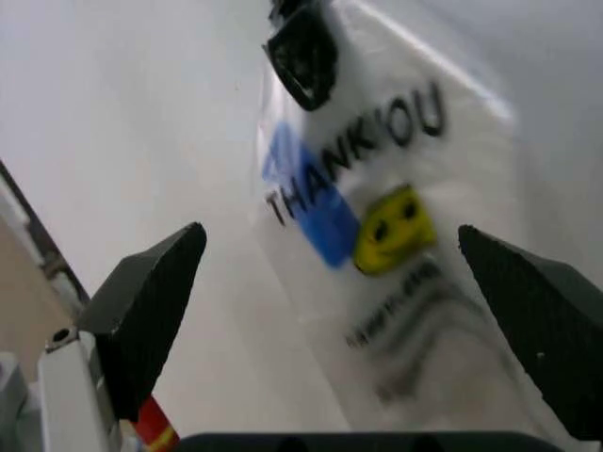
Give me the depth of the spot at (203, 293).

around 55.6 cm

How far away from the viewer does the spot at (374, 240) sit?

around 32.7 cm

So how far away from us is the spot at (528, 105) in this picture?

around 26.0 cm

